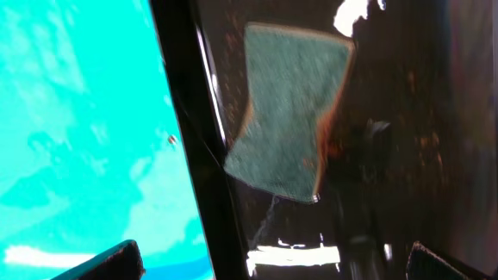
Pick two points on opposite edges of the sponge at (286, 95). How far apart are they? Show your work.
Actual size: about 9.0 cm
Edge pixels: (265, 190), (302, 29)
Size in pixels = sqrt((302 - 265)^2 + (190 - 29)^2) = 165 px
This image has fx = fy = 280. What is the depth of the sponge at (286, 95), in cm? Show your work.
Depth = focal length * actual size / size in pixels = 280 * 9.0 / 165 = 15.3 cm
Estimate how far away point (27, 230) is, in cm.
24.3
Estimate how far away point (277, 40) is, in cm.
14.1
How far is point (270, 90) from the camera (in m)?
0.15
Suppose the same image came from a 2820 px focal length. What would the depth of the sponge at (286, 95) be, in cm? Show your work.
Depth = focal length * actual size / size in pixels = 2820 * 9.0 / 165 = 153.8 cm
